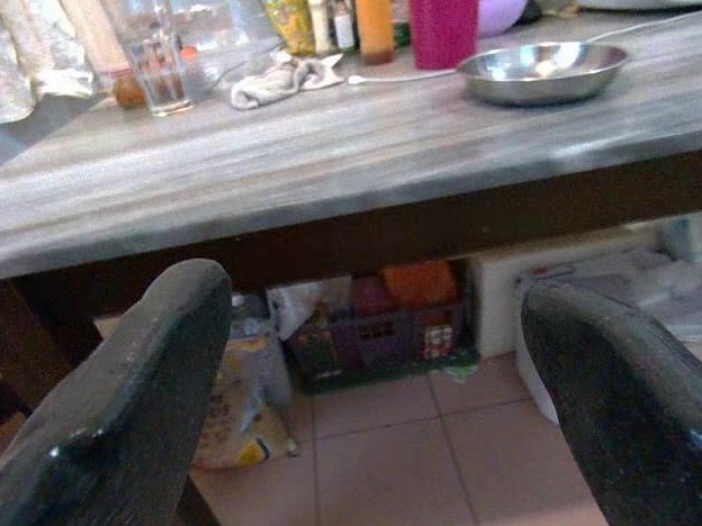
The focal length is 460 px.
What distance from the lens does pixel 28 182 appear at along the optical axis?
0.449 meters

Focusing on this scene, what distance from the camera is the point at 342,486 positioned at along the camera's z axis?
0.865 metres

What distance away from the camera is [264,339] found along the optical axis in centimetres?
79.8

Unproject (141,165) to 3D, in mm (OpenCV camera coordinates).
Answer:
(-197, -91, 426)

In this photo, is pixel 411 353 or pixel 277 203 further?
pixel 411 353

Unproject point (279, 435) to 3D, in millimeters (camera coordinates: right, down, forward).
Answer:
(-142, 345, 911)

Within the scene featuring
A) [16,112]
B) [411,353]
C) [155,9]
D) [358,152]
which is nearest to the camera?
[358,152]

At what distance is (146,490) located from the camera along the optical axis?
0.064m

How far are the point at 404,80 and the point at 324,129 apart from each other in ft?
0.560

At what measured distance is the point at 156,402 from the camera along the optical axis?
6.4 centimetres

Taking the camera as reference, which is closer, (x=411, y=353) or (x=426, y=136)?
(x=426, y=136)

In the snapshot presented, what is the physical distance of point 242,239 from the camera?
1.120 ft

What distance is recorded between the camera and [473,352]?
1.048 metres

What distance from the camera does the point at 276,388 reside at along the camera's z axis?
38.19 inches

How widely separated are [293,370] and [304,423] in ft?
0.389

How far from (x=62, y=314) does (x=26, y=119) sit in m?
0.697

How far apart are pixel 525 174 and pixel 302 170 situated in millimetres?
163
